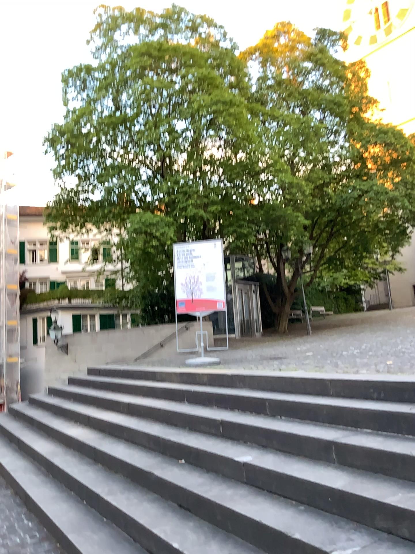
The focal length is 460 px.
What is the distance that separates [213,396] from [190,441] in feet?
3.05

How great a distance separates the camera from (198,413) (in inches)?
172

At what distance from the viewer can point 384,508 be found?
2199 mm

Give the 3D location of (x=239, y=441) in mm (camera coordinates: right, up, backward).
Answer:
(263, -1342, -3621)

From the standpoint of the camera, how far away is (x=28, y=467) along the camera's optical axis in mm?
4805

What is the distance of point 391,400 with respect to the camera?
325cm

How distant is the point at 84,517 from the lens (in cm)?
350

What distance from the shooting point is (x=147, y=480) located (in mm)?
3600

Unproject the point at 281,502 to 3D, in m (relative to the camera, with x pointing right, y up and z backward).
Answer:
(0.43, -1.33, -2.65)

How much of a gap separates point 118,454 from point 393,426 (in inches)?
96.0

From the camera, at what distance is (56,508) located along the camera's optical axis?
12.2ft

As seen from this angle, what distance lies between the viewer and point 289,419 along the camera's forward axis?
348 cm

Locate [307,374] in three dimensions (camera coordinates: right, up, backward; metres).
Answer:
(0.91, -0.93, -4.15)

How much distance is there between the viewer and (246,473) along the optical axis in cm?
306
